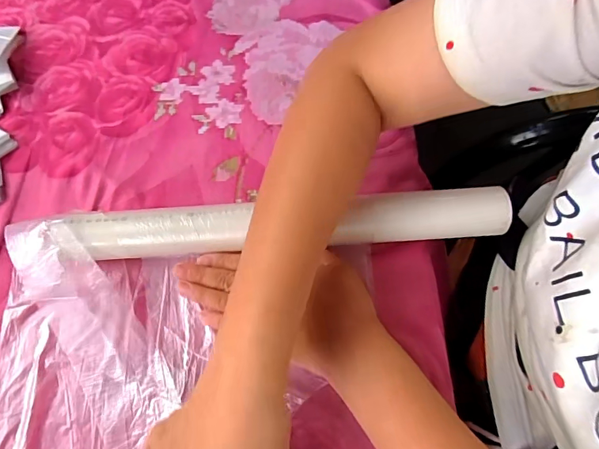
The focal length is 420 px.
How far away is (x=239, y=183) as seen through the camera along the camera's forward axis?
1.231ft

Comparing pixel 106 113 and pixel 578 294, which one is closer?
pixel 578 294

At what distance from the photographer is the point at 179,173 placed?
37.7cm

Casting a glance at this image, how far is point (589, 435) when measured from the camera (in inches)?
9.33

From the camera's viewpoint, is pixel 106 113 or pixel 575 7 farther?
pixel 106 113

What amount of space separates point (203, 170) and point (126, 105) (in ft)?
0.35

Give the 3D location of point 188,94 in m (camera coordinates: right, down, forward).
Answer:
(-0.111, -0.129, 0.411)

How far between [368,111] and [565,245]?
14.1 cm

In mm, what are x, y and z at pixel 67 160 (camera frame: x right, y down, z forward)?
(-215, -60, 378)

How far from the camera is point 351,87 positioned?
268mm

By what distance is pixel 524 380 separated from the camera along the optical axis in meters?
0.34

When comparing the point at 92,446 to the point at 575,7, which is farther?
the point at 92,446

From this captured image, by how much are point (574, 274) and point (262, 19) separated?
1.206 ft

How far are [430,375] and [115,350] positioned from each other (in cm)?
24.4

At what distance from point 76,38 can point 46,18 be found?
0.147 ft

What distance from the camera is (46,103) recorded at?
0.40 metres

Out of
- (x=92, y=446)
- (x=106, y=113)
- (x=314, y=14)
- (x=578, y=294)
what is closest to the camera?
(x=578, y=294)

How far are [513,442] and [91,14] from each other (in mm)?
562

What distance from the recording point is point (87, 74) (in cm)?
41.5

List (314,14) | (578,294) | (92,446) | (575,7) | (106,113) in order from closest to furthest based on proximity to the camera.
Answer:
1. (575,7)
2. (578,294)
3. (92,446)
4. (106,113)
5. (314,14)

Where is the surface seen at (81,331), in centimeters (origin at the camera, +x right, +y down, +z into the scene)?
(-17.4, 8.5, 32.6)

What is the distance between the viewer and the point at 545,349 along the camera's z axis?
0.869 ft

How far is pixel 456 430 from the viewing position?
0.27 meters
